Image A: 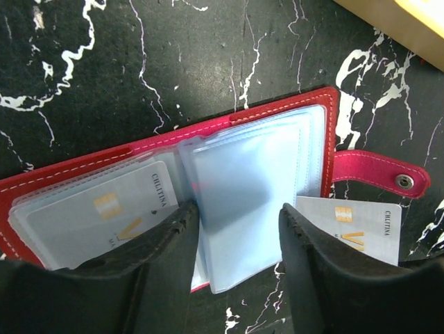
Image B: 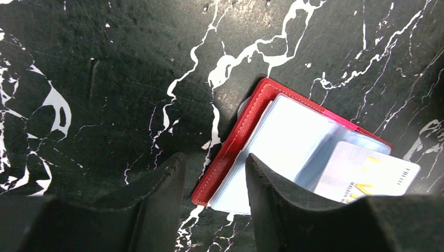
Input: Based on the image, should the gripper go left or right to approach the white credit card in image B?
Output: Right.
